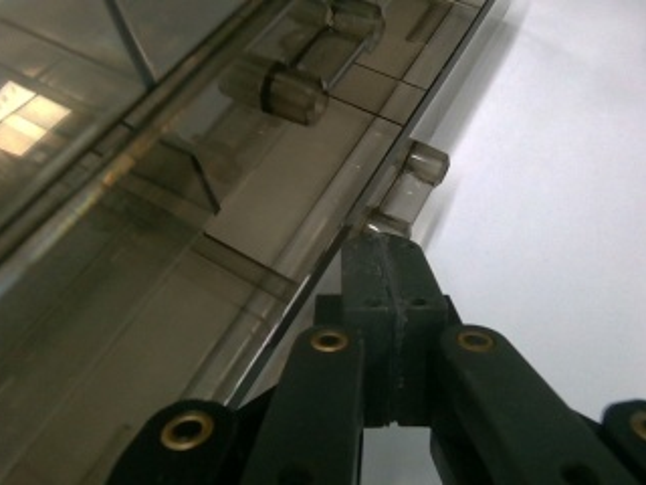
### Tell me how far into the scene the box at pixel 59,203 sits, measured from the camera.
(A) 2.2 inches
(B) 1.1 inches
(A)

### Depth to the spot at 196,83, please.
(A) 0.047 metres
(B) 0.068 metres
(B)

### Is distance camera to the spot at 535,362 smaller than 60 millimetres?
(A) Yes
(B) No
(B)

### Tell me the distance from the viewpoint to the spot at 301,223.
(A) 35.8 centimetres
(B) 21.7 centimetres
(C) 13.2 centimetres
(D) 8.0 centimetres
(C)

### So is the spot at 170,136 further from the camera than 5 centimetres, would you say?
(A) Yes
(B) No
(A)

